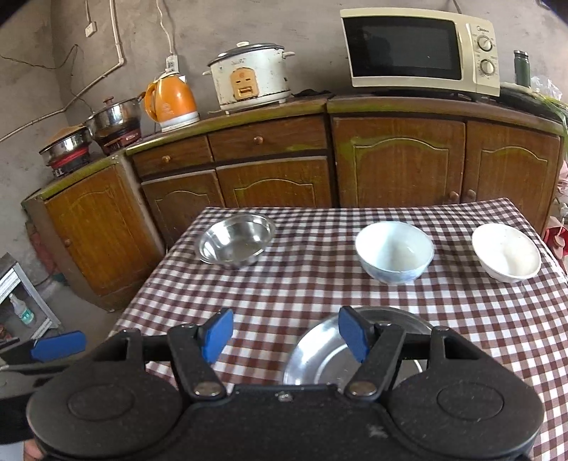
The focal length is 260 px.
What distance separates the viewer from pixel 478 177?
58.7cm

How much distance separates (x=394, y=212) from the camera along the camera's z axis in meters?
0.59

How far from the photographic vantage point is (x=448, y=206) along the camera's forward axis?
1.942ft

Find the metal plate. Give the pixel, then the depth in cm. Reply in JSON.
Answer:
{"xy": [319, 355], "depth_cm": 32.6}

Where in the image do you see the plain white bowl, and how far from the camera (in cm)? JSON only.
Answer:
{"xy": [505, 254], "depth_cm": 38.3}

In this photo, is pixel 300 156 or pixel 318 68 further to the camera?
pixel 318 68

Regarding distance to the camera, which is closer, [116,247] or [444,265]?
[444,265]

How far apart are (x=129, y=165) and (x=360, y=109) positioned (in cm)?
88.3

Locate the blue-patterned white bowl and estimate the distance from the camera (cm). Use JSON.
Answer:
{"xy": [393, 252], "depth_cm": 44.4}

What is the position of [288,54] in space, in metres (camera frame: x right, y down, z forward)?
(0.013, -0.680, 0.741)

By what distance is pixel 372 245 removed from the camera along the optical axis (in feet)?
1.43

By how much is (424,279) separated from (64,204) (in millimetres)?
1222

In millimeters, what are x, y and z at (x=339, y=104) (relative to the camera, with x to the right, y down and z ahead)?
(140, -371, 601)

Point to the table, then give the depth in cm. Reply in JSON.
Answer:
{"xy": [319, 284], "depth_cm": 44.4}

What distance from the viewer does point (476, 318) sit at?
1.039ft

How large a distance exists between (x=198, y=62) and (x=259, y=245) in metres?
1.10

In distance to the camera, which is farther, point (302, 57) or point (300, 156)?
point (302, 57)

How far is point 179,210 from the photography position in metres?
0.97

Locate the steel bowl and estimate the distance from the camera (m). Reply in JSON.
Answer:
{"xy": [236, 241], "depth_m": 0.573}

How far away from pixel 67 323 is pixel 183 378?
1.63 m

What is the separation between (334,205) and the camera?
2.672 feet

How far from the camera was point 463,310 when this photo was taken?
336 millimetres

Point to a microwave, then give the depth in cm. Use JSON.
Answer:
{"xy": [418, 50], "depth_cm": 49.6}
